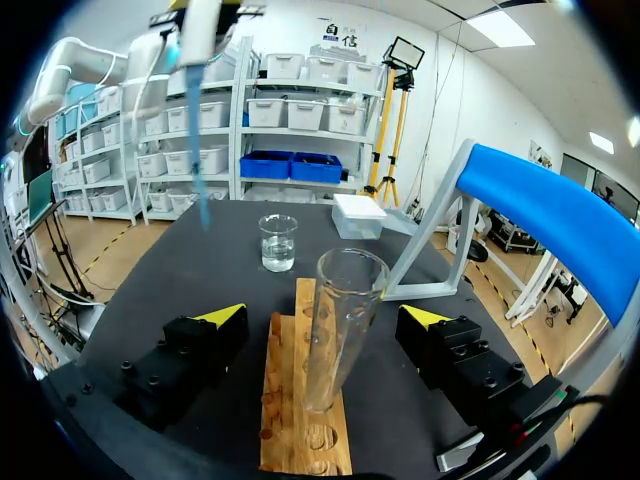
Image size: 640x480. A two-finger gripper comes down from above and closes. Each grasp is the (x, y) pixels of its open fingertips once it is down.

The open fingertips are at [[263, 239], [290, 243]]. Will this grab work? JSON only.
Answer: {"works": false, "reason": "too_narrow"}

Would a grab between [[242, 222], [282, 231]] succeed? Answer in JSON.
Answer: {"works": false, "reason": "finger_hits_object"}

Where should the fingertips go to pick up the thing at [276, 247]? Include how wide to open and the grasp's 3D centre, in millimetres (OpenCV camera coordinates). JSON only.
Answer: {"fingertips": [[253, 238], [302, 238]], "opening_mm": 84, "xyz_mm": [-79, 8, 354]}

